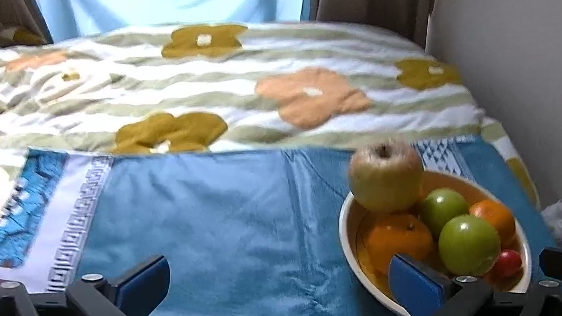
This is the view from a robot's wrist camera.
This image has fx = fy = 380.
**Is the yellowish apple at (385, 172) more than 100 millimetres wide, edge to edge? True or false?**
false

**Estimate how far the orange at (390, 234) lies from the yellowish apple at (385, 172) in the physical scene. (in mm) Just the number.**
55

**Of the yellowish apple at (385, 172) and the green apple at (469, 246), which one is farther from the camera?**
yellowish apple

